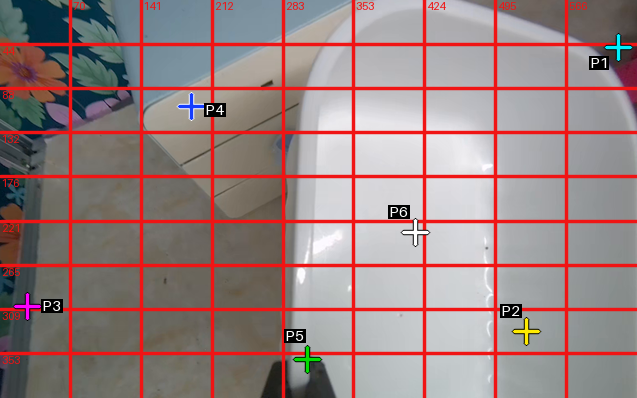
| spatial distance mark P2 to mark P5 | 14 cm |
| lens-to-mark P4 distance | 18 cm |
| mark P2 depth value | 15 cm |
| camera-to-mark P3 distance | 31 cm |
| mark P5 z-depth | 8 cm |
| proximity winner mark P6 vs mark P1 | Mark P6 |
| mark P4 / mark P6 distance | 16 cm |
